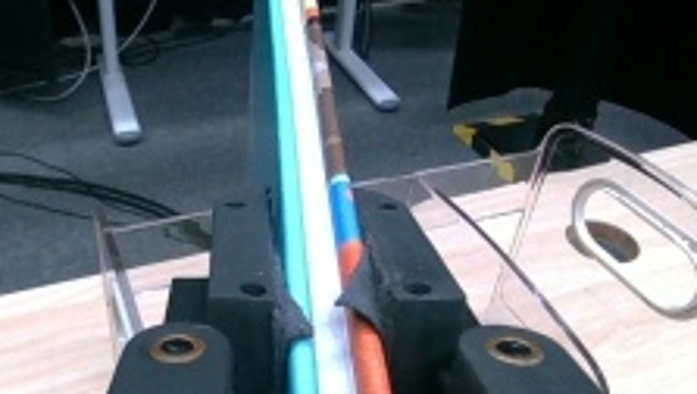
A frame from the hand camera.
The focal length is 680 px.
Does the gap between the lens and pixel (348, 358) exceed 0.03 meters? yes
Find the real distance, not the image one, between pixel (420, 101) and pixel (426, 35). I need it in meters. Just the number. 0.52
Tell me the distance between the camera and pixel (445, 76). I need it in meters. Just the number. 2.24
Pixel (220, 314) is how far from the camera? I need it in meters. Just the number. 0.08
From where the camera stands, is pixel (426, 35) or pixel (420, 101) closer? pixel (420, 101)
Roughly how far is pixel (445, 76) from pixel (470, 364) in the actual scene? I need it in meters. Just the number. 2.22
Which of these is closer to the viewer: pixel (470, 364) or pixel (176, 154)? pixel (470, 364)
